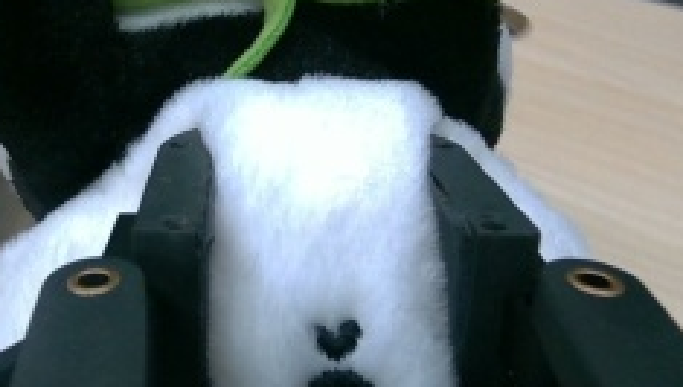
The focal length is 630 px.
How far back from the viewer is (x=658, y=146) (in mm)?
414

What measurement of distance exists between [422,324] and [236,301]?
2.5 centimetres

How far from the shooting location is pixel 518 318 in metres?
0.08

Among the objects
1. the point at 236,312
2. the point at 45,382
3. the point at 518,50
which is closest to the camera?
the point at 45,382

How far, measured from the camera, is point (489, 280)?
0.08 meters

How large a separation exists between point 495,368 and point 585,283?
0.054 feet

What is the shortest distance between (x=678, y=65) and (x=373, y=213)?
454 mm

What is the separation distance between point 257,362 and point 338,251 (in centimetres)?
1.8

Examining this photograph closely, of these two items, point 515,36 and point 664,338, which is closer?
point 664,338

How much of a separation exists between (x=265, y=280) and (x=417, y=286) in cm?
2.0

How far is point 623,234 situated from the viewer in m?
0.37

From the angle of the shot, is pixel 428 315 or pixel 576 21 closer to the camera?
pixel 428 315

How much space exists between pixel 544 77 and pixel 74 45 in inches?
15.59

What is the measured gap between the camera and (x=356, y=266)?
8.8 cm

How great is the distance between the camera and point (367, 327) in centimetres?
8.8

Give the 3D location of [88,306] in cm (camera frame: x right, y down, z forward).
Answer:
(-2.6, 1.2, 6.3)

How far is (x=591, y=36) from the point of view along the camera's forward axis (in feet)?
1.61

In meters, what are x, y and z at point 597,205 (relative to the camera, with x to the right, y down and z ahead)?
(0.141, 0.005, 0.380)

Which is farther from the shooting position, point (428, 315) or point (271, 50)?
point (271, 50)

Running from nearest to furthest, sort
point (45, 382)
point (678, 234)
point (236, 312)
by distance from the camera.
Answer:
point (45, 382)
point (236, 312)
point (678, 234)

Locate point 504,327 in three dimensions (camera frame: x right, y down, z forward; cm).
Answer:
(1.9, 1.6, 8.1)

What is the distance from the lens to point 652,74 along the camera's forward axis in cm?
46.3

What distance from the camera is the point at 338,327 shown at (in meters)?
0.09
